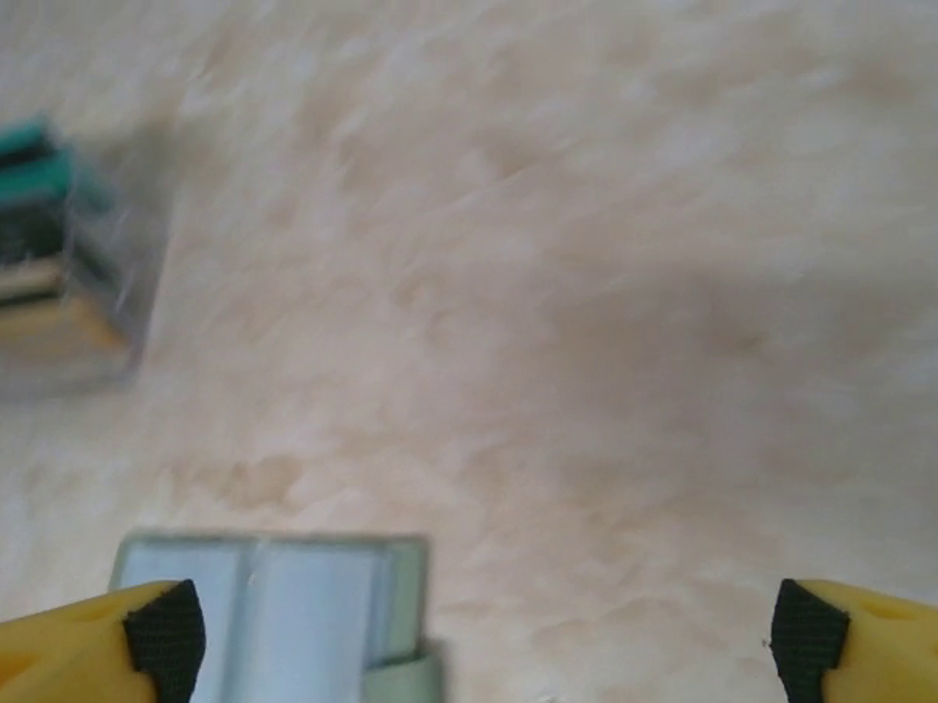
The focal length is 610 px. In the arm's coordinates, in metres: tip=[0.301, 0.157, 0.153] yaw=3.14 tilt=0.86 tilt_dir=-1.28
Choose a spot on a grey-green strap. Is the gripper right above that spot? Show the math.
Grey-green strap: at (403, 692)
Where the gripper would land: (614, 612)
Gap right in the picture ≈ -0.077 m
Gap up in the picture ≈ -0.027 m
Picture right, in the arm's axes = (cos(yaw), sin(yaw)) = (cos(3.14), sin(3.14)) = (-1.000, 0.002)
Picture up, in the arm's axes = (-sin(yaw), cos(yaw)) = (-0.002, -1.000)
Move = gap right * picture right + gap up * picture up = -0.077 * (-1.000, 0.002) + (-0.027) * (-0.002, -1.000) = (0.077, 0.027) m
Goal = tip + move = (0.301, 0.157) + (0.077, 0.027) = (0.378, 0.184) m
Length of the move = sqrt(0.077^2 + 0.027^2) = 0.082 m
Lined up (within 0.02 m)? 0.082 >= 0.02, so no
